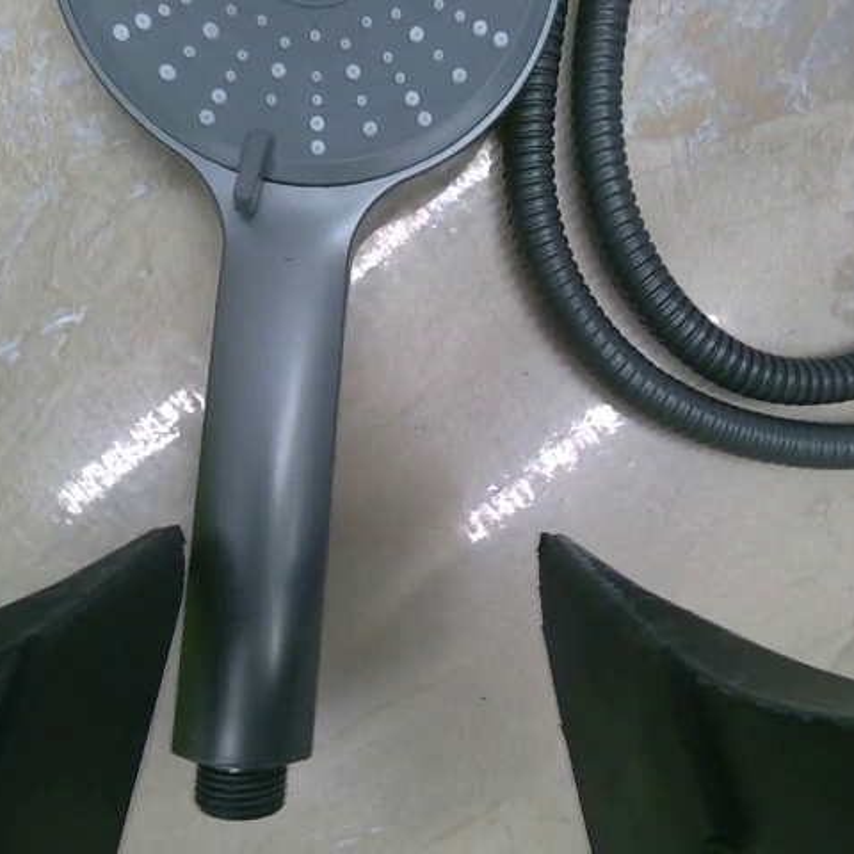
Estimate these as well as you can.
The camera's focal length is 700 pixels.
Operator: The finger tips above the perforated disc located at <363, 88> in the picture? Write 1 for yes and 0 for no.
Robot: 0
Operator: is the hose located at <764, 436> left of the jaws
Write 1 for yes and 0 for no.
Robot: 0
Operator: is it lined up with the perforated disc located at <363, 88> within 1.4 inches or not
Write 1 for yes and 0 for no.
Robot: 0
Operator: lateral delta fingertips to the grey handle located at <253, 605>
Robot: left 2.2 centimeters
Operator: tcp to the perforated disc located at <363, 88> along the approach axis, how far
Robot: 8.4 centimeters
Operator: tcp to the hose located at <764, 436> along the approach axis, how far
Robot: 4.5 centimeters
